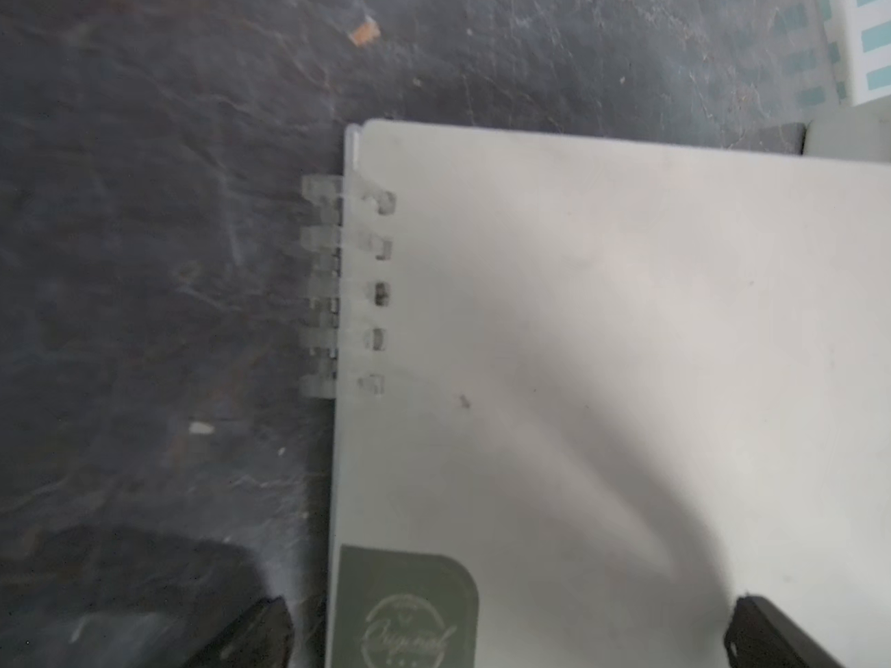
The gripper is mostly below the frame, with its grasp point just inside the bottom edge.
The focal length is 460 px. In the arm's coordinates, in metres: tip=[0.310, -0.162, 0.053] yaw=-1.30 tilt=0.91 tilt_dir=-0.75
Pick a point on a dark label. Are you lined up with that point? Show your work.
Dark label: at (404, 653)
Where the gripper would land if it went straight down: (473, 612)
Offset right in the picture: about -0.010 m
Offset up in the picture: about -0.009 m
Picture right, in the arm's axes = (cos(yaw), sin(yaw)) = (cos(-1.30), sin(-1.30)) = (0.267, -0.964)
Picture up, in the arm's axes = (-sin(yaw), cos(yaw)) = (0.964, 0.267)
Move = offset right * picture right + offset up * picture up = -0.010 * (0.267, -0.964) + (-0.009) * (0.964, 0.267) = (-0.011, 0.007) m
Target = tip + move = (0.310, -0.162) + (-0.011, 0.007) = (0.299, -0.155) m
Distance to move = sqrt((-0.011)^2 + 0.007^2) = 0.013 m
Lined up (within 0.02 m)? 0.013 < 0.02, so yes
